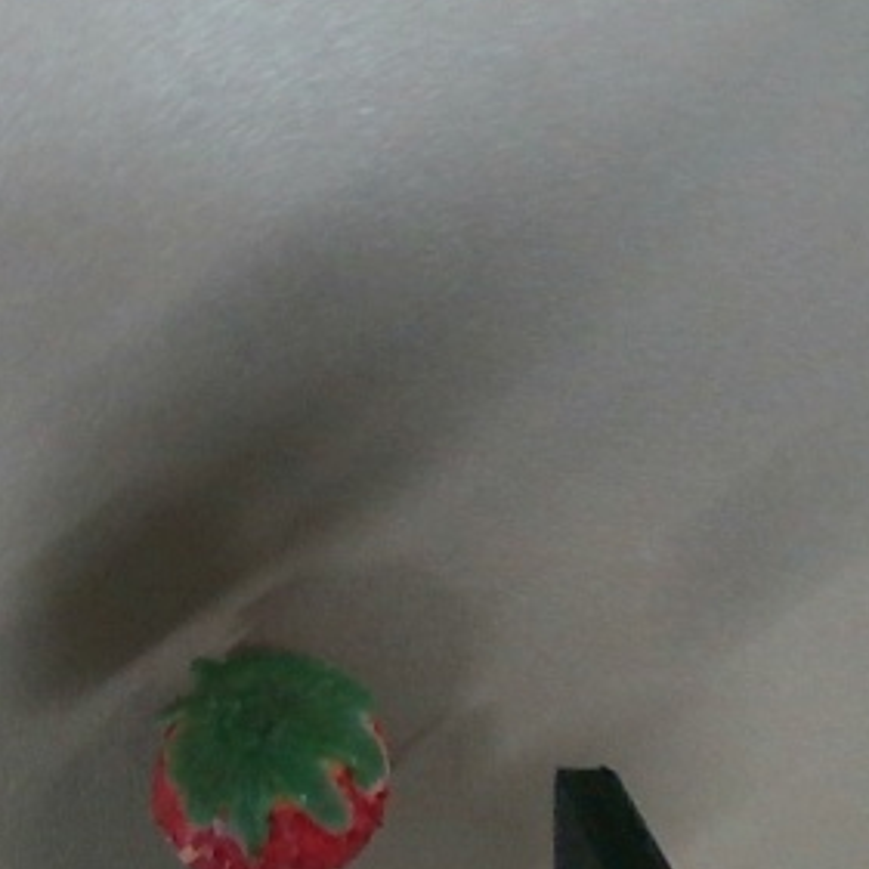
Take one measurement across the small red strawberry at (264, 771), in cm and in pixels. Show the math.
True size ≈ 3.2 cm
Opposite edges: (162, 748), (385, 800)
Apparent size = √((385 - 162)² + (800 - 748)²) = 229 px
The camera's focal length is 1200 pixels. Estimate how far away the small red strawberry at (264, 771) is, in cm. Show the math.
Depth = focal length · true size / apparent size = 1200 · 3.2 / 229 = 16.8 cm
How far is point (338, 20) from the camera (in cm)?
16.4
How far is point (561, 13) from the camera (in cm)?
16.5
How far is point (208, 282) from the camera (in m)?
0.168
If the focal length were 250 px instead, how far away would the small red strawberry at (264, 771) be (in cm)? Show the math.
Depth = focal length · true size / apparent size = 250 · 3.2 / 229 = 3.5 cm
